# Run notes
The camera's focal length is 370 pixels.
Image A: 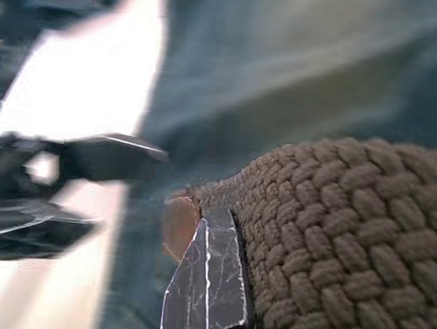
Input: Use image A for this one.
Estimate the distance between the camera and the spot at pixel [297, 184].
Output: about 0.071 m
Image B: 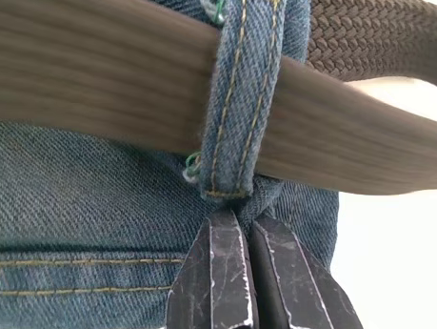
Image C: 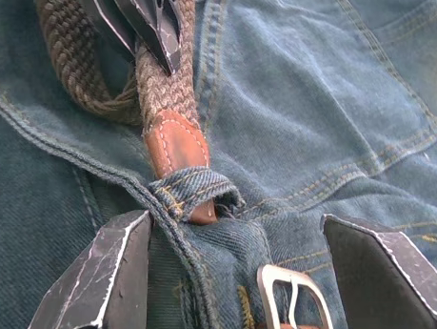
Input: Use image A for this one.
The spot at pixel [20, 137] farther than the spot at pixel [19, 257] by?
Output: about 0.039 m
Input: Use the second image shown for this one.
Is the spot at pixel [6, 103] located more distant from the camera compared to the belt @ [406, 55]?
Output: no
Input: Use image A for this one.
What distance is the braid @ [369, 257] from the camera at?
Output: about 0.058 m
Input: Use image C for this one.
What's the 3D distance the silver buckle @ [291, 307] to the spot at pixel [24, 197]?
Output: about 0.091 m
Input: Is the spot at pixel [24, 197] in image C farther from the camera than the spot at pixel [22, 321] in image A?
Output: no
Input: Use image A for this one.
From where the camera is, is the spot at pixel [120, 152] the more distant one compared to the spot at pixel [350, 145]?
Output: yes
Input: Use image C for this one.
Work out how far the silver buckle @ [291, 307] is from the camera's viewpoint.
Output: about 0.118 m
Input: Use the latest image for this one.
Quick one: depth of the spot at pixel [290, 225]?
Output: about 0.151 m
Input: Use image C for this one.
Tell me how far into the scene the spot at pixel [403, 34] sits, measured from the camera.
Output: about 0.269 m
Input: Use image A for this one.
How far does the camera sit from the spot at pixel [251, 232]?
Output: about 0.076 m
